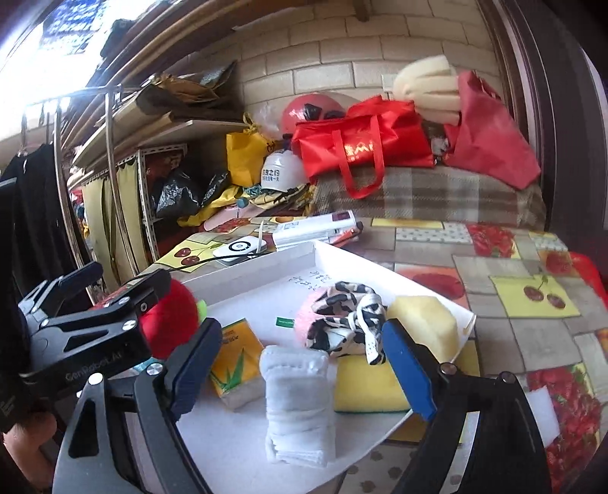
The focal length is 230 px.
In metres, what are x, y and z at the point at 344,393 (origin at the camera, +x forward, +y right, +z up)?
(0.132, 0.028, -0.088)

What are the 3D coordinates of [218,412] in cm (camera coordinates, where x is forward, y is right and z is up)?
(14.5, -6.5, -12.0)

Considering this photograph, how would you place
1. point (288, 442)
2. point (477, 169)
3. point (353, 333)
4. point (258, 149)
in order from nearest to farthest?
point (288, 442), point (353, 333), point (477, 169), point (258, 149)

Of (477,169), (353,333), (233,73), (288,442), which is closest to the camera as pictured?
(288,442)

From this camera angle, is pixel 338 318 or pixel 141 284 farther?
pixel 338 318

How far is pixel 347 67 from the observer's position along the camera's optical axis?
0.730 meters

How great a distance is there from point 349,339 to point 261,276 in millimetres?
181

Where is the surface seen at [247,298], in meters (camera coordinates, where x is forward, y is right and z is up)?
(0.290, -0.069, -0.051)

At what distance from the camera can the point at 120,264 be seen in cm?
110.7

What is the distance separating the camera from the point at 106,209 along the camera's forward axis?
1005 mm

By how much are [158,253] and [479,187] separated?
1245mm

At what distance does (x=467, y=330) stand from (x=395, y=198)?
0.513 m

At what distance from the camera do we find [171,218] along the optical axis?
39.45 inches

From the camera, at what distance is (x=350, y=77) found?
0.748 m

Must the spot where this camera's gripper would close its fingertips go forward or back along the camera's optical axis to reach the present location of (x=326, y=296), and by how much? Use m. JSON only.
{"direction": "forward", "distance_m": 0.047}

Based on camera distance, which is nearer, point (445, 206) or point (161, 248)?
point (445, 206)

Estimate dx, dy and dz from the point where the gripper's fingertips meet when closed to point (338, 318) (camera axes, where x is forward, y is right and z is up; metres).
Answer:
(0.031, 0.025, -0.006)

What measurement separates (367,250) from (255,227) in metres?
0.280

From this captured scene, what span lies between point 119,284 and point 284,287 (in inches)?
59.26

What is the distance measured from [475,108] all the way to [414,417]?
686 mm

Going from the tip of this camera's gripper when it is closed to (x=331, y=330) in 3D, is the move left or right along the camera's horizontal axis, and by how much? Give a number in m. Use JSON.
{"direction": "right", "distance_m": 0.020}

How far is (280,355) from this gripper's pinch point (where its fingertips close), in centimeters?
3.1

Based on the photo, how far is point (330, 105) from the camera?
687mm

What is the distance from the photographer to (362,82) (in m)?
0.740

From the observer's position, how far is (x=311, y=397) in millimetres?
118

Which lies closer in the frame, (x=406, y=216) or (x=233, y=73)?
(x=406, y=216)

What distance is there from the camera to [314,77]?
2.615 feet
